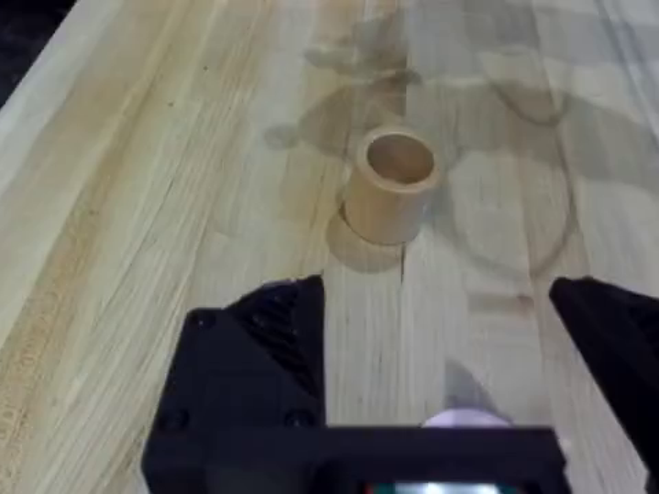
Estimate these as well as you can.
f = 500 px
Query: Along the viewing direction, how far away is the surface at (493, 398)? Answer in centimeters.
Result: 29.6 cm.
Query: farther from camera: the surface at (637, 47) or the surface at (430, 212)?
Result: The surface at (637, 47).
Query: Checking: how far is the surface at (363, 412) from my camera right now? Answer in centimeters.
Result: 28.3 cm.
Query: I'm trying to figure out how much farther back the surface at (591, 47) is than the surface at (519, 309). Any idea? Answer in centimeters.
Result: 18.4 cm.
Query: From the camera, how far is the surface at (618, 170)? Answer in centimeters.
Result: 41.8 cm.
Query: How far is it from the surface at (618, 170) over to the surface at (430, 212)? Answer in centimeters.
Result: 17.6 cm.
